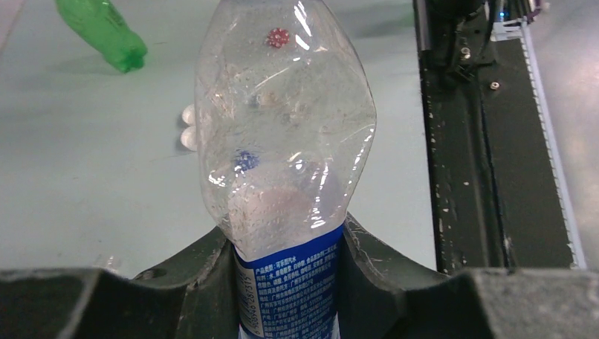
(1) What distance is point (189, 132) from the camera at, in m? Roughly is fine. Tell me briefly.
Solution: Relative to the camera, point (189, 132) sits at a depth of 0.43 m.
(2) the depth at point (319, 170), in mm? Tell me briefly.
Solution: Point (319, 170) sits 97 mm from the camera.
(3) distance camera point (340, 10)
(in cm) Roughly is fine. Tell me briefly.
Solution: From where the picture was taken, point (340, 10) is about 47 cm away.
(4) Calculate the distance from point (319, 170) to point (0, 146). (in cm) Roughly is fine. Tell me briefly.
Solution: A string stretched from point (319, 170) to point (0, 146) would measure 61 cm.
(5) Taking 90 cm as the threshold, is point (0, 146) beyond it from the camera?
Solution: No
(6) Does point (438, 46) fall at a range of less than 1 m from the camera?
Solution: Yes
